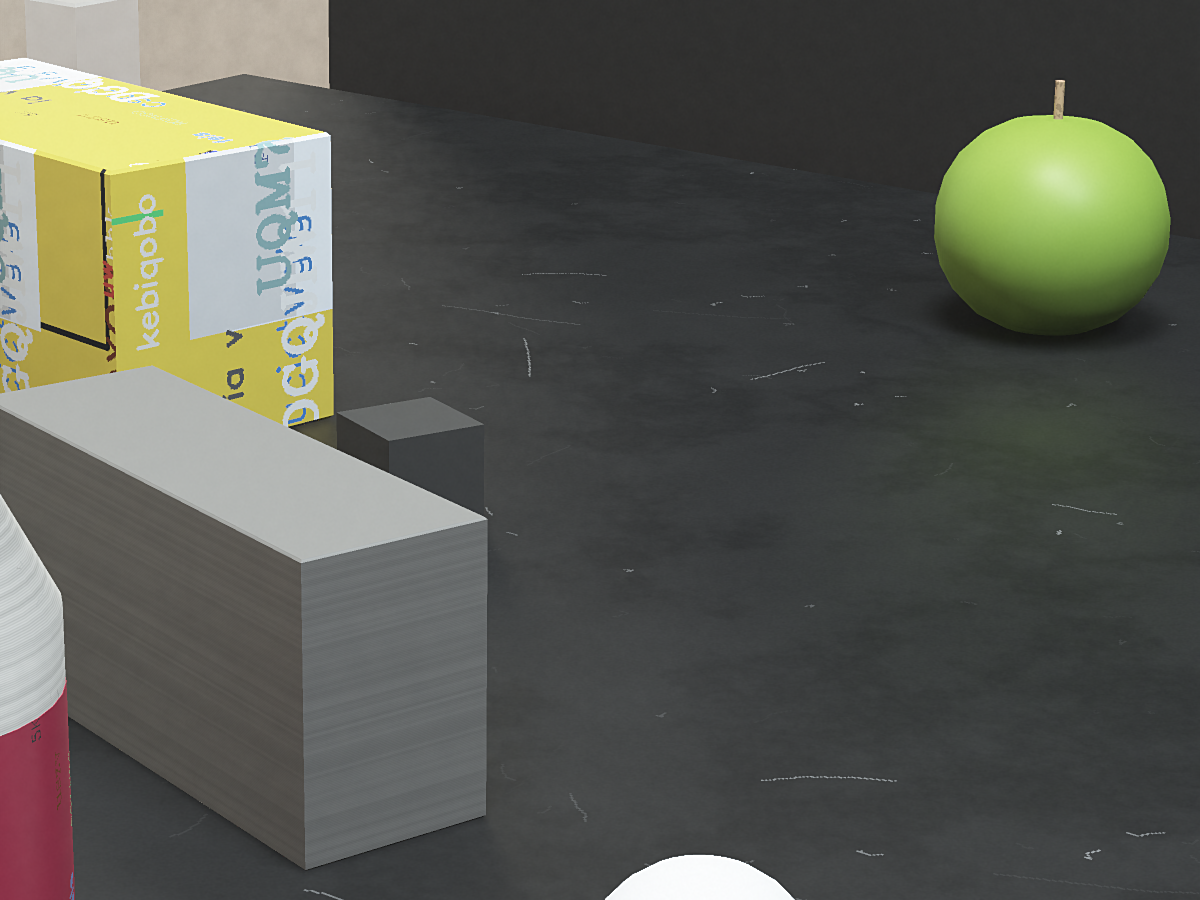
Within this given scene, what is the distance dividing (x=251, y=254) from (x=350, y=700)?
0.233 metres

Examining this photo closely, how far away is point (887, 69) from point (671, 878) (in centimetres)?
66.4

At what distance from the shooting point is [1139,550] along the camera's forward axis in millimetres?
671

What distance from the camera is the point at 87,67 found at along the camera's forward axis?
385.1 centimetres

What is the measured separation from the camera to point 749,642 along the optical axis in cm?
61.5

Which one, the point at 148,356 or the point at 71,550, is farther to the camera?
the point at 148,356

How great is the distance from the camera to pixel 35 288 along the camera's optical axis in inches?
28.28

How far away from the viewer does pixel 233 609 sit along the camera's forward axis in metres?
0.516

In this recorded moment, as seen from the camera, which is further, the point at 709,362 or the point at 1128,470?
the point at 709,362

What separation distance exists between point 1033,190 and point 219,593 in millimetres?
346

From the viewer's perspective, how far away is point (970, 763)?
0.560 metres

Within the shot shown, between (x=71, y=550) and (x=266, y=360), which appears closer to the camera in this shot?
(x=71, y=550)

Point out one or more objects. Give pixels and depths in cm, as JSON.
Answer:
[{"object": "block", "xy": [257, 611], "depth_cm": 51.0}]

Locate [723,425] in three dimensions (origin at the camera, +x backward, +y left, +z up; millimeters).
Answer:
(-752, -30, 6)

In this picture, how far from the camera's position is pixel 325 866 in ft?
1.690

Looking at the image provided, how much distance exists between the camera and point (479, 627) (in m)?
0.523

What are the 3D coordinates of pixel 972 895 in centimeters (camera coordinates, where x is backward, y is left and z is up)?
(-50.9, -6.1, -7.3)

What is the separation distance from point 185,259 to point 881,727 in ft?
0.722
